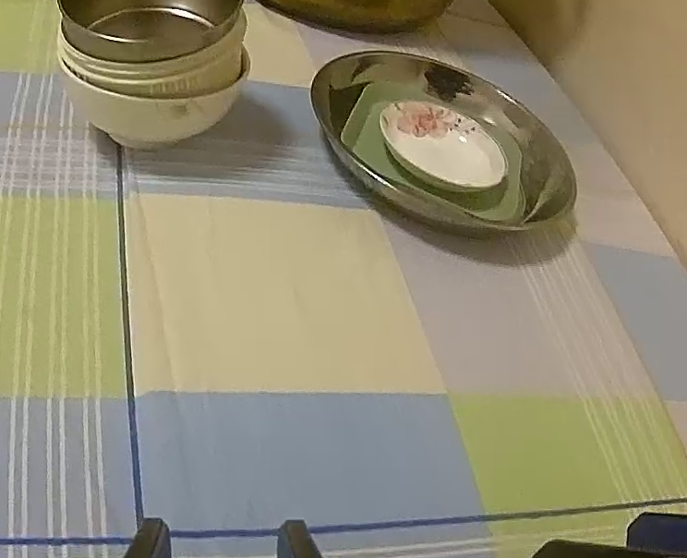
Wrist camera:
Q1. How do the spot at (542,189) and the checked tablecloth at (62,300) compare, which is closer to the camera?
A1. checked tablecloth

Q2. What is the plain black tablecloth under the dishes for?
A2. It's multicoloured and checked, not plain black.

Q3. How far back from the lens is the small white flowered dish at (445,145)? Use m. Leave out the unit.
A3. 0.543

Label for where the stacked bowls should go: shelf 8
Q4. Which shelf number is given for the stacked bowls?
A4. The stacked bowls should go on shelf 8.

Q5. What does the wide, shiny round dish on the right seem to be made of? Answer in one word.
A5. Metal

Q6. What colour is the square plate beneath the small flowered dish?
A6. The square plate is green.

